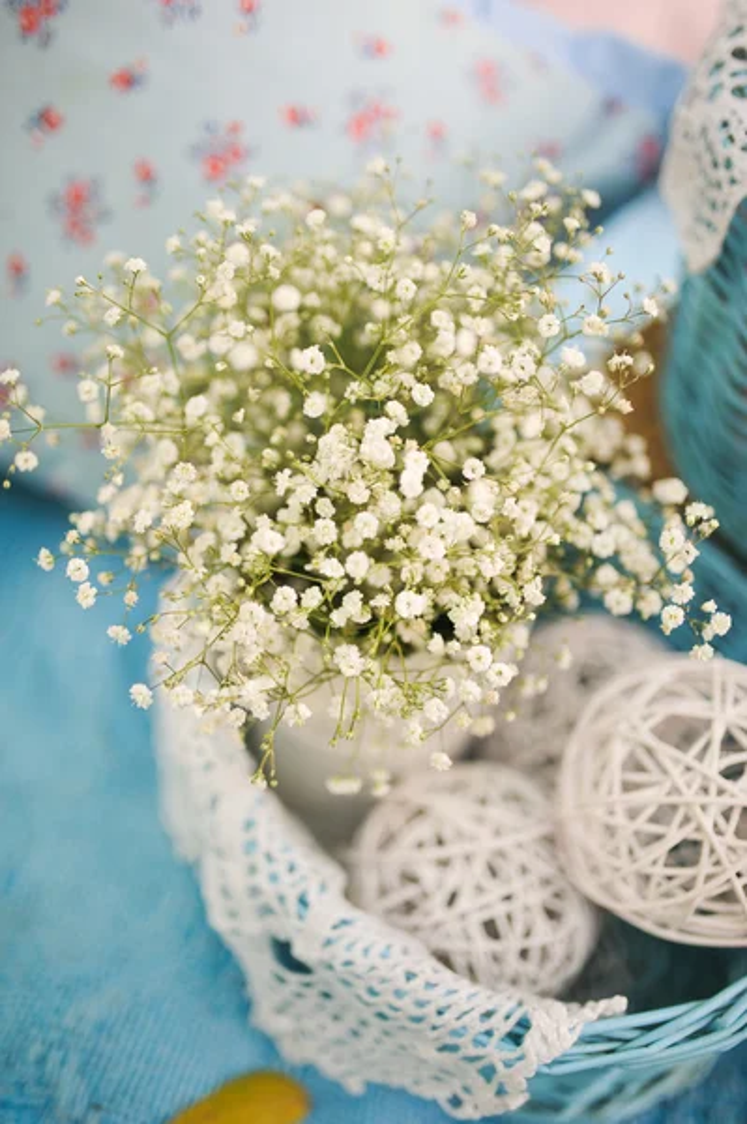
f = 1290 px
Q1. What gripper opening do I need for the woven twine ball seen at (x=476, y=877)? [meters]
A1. 0.08 m

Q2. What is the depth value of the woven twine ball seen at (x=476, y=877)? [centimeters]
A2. 38 cm

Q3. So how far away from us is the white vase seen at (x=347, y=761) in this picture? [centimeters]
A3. 40 cm

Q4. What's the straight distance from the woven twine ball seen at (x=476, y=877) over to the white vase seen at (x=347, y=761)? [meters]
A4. 0.05 m

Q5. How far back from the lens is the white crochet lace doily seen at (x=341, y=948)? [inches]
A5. 14 in

